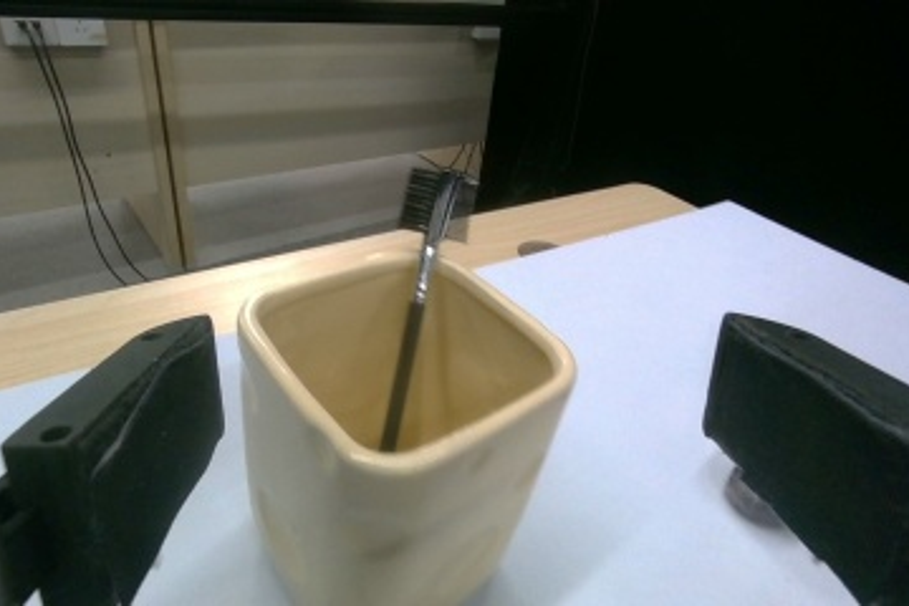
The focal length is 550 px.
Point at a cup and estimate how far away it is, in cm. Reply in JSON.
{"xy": [385, 523], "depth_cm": 13.4}
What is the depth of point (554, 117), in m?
1.380
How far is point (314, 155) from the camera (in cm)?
155.5
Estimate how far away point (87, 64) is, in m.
1.101
